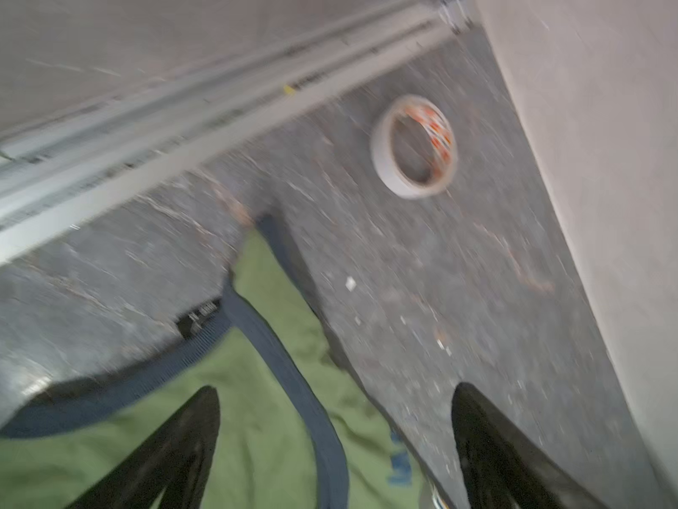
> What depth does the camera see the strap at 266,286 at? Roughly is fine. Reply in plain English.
The z-distance from the camera to the strap at 266,286 is 24 cm.
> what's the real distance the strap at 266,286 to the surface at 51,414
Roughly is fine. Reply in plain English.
Measured in 3D, the distance from the strap at 266,286 to the surface at 51,414 is 15 cm.
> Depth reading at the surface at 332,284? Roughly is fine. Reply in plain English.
The surface at 332,284 sits 27 cm from the camera.
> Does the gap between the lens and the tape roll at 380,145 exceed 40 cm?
no
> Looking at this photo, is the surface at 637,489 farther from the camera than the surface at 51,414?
yes
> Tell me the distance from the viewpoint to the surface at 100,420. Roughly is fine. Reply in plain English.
Seen from the camera, the surface at 100,420 lies at a depth of 19 cm.
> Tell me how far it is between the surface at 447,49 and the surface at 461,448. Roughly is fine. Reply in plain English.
The vector from the surface at 447,49 to the surface at 461,448 has a length of 38 cm.
